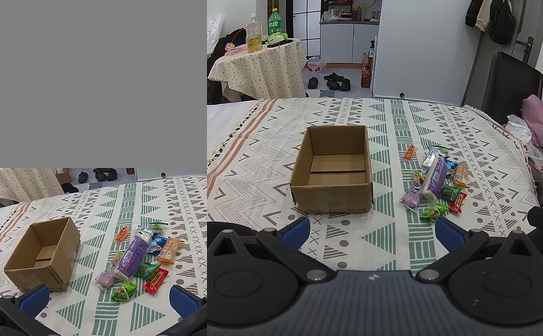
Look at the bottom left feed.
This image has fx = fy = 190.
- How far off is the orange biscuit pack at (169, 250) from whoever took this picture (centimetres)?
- 44.1 cm
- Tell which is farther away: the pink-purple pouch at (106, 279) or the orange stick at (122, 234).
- the orange stick
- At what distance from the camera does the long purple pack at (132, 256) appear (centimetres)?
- 43.3 cm
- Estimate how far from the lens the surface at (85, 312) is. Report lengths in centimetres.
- 41.0 cm
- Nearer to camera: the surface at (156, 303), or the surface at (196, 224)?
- the surface at (156, 303)
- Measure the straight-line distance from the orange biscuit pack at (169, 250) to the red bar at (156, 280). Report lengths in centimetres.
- 9.0 cm
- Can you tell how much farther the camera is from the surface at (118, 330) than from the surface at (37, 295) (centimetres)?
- 24.9 cm
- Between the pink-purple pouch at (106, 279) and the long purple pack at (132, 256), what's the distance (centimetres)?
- 8.1 cm
